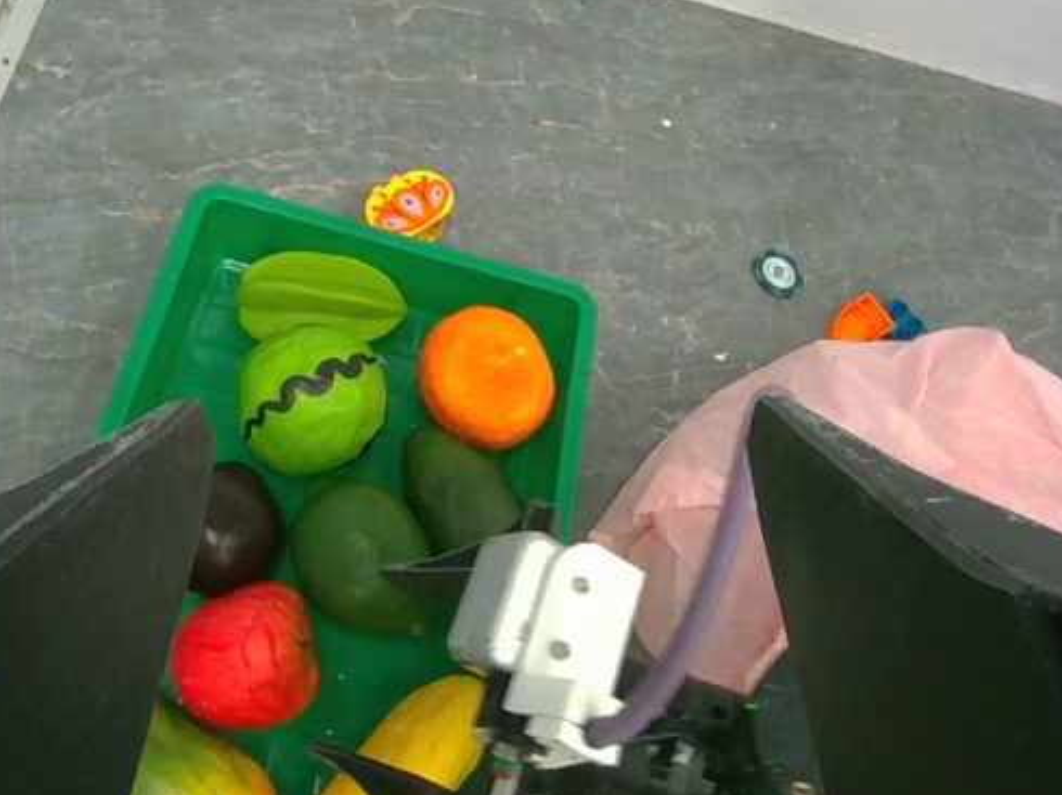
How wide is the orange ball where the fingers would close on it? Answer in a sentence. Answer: I'd put it at 8.1 cm.
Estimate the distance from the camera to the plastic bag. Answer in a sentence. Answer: The depth is 54.1 cm.
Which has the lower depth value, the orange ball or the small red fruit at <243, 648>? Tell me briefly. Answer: Closer: the small red fruit
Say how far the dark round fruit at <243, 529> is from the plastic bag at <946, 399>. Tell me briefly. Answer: Approximately 39.7 cm.
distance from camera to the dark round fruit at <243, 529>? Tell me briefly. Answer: 45.8 cm, roughly.
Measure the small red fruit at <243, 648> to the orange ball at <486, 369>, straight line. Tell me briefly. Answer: About 19.4 cm, straight-line.
